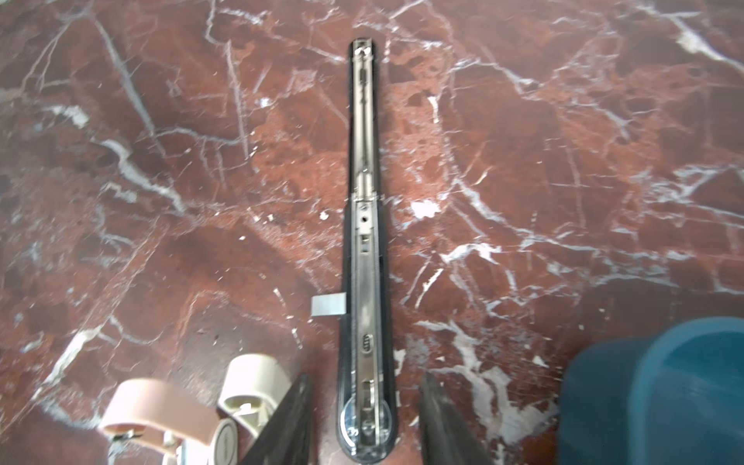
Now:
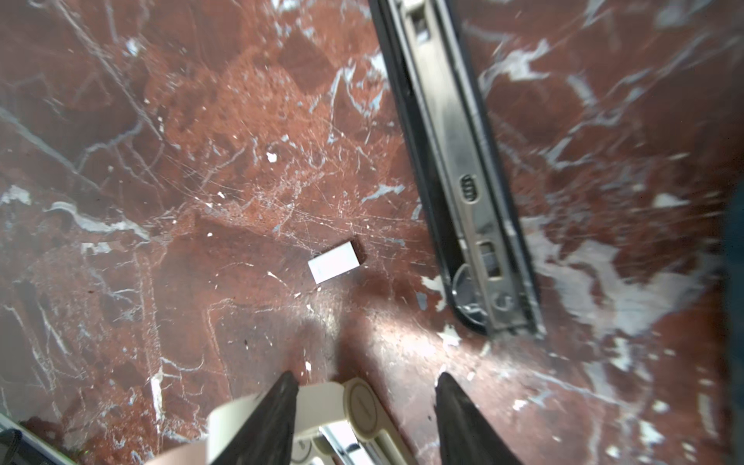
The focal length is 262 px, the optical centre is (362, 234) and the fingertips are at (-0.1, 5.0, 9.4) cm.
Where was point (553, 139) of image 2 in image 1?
[492, 298]
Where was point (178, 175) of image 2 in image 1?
[244, 187]
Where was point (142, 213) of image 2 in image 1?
[191, 193]
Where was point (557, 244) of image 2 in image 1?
[479, 361]
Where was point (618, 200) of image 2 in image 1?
[516, 349]
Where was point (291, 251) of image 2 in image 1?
[302, 282]
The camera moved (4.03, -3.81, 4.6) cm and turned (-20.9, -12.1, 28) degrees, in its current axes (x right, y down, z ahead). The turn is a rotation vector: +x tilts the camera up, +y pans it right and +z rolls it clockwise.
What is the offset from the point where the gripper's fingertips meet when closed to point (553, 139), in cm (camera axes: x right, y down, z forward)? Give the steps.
Match in image 1: (492, 298)
Lens distortion: small, but non-square pixels can throw off triangulation
Estimated depth ≈ 10.5 cm
Right of the camera ≈ 7.7 cm
Down from the camera ≈ -3.6 cm
From the fingertips = (right, down, depth) - fingertips = (7.7, -3.6, 10.5) - (-0.1, 5.0, 9.4) = (7.8, -8.6, 1.1) cm
Between the fingers? no
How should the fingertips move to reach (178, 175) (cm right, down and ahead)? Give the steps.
Match in image 1: (244, 187)
Lens distortion: small
Corrected for the turn = (244, 187) rotated by (20.9, 12.1, -28) degrees = (265, 142)
Disparity in x = 265 - 178 = 87 px
Pixels from centre = 265 - 362 = -97 px
Depth = (focal length * move right - pixels from centre * move ahead) / disparity = (262 * 4.03 - (-97) * 4.6) / 87 = (1055.86 - (-446.2)) / 87 = 1502.06 / 87 = 17.3 cm
Right of the camera ≈ -12.1 cm
Down from the camera ≈ -3.6 cm
From the fingertips = (right, down, depth) - fingertips = (-12.1, -3.6, 17.3) - (-0.1, 5.0, 9.4) = (-12.0, -8.6, 7.9) cm
Between the fingers? no
